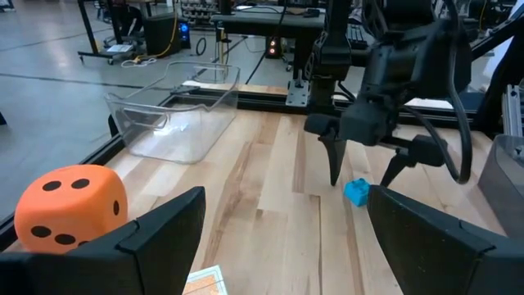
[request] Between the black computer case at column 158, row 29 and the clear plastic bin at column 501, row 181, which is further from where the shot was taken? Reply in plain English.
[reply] The black computer case is further.
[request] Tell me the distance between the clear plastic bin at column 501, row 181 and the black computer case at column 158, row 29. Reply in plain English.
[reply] I'd say 418.0 cm.
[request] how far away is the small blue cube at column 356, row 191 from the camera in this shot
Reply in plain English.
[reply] That's 37.4 cm.
